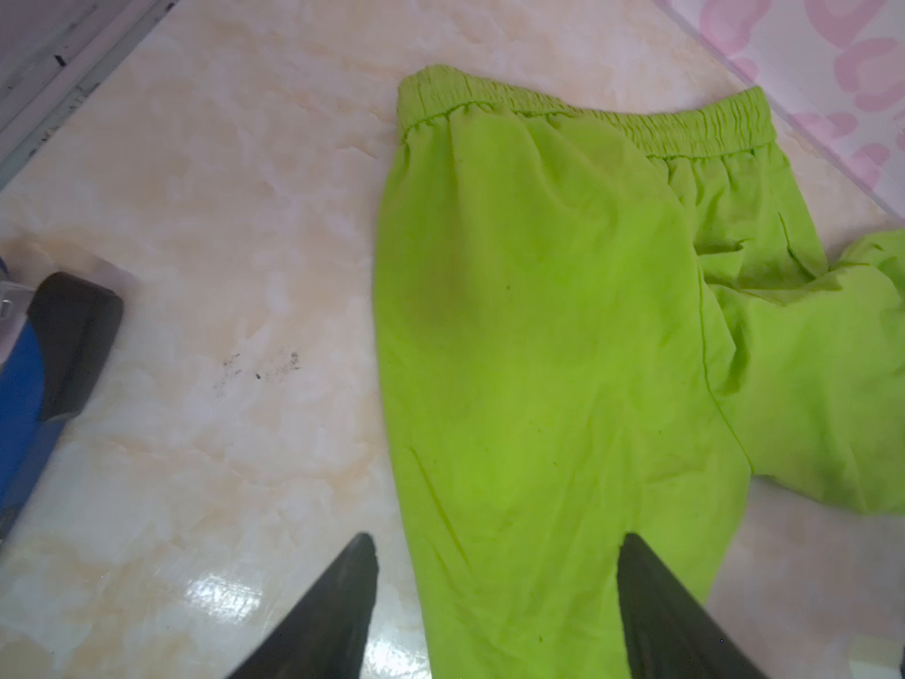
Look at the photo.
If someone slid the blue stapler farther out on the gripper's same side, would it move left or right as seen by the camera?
left

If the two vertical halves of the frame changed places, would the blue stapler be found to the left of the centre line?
no

